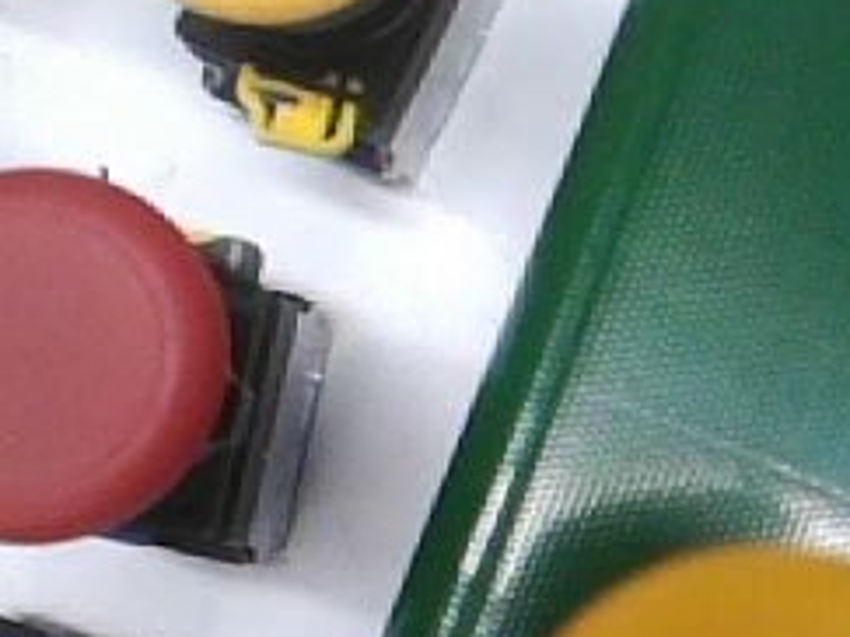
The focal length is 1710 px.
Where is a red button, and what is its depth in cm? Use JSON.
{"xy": [33, 323], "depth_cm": 17.1}
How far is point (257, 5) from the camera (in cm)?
17.9
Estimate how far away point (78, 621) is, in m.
0.243
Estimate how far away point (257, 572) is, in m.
0.244
